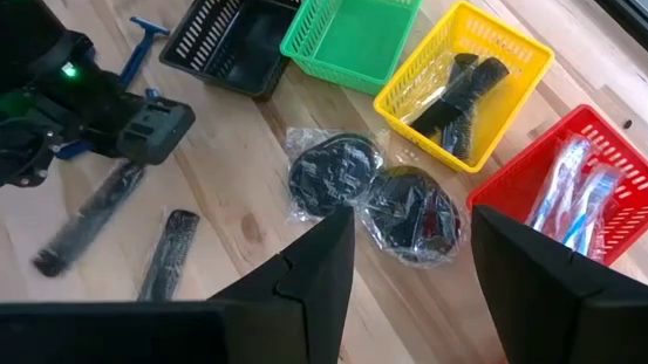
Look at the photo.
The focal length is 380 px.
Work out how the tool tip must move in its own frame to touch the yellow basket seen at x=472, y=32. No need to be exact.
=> Right: 3 in, up: 1 in, forward: 13 in.
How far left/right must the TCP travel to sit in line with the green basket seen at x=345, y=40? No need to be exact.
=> Left: 2 in.
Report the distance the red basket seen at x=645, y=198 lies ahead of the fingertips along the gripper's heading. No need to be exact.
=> ~8 in.
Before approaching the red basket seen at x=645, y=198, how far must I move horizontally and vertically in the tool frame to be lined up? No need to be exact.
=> Right: 9 in, down: 4 in.
